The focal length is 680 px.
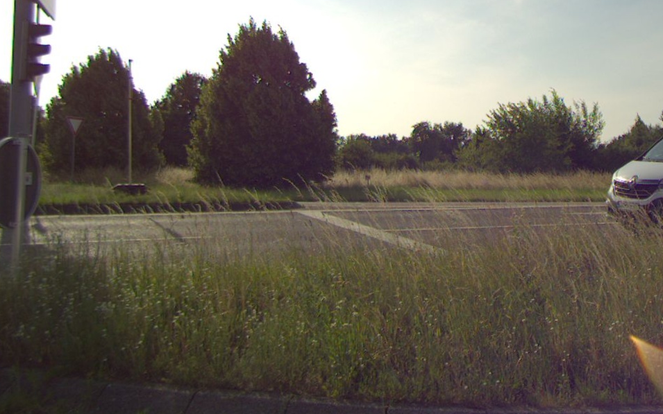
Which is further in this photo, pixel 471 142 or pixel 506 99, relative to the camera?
pixel 471 142

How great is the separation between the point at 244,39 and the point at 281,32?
2.32 meters

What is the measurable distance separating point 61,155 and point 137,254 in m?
40.4

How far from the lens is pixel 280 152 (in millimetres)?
32066

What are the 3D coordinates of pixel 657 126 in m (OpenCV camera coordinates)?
(26.90, -6.25, 52.86)

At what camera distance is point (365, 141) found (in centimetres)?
5709

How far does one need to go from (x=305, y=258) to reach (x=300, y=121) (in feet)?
87.6

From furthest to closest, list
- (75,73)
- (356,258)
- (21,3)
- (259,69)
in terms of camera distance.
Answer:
(75,73) → (259,69) → (21,3) → (356,258)

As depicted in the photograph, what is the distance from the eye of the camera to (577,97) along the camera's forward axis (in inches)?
2024

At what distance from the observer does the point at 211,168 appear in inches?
1310

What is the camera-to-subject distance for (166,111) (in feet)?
183

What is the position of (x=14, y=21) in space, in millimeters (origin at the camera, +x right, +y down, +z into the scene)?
(-5972, -3474, 14127)

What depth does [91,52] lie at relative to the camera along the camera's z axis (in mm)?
44143

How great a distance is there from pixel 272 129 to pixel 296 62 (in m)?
3.34

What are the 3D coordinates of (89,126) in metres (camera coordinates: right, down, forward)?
(-13.46, -4.53, 41.61)

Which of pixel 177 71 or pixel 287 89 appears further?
pixel 177 71

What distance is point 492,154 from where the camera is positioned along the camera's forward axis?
150 ft

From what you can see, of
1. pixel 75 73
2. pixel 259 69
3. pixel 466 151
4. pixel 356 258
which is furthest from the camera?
pixel 466 151

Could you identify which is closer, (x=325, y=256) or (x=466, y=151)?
(x=325, y=256)

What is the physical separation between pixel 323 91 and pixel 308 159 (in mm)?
3727

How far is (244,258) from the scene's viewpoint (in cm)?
610

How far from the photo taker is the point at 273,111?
31.1 meters

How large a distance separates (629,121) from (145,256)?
53.6 meters
